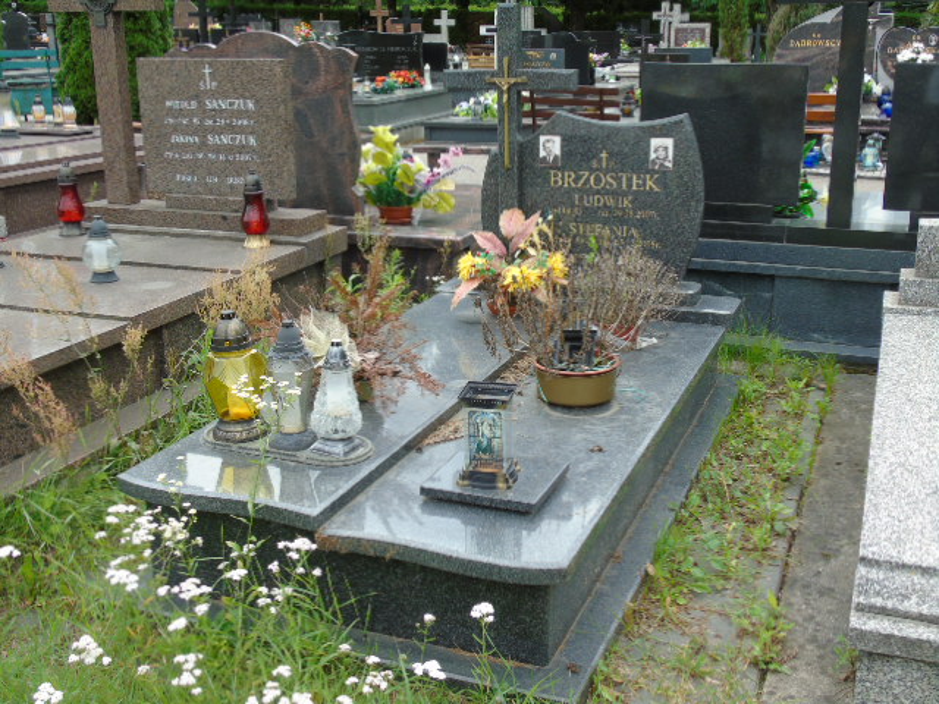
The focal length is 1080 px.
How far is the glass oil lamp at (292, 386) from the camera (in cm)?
266.2
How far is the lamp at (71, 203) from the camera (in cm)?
510.0
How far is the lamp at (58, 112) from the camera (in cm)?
705.1
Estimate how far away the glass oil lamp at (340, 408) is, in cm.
279.8
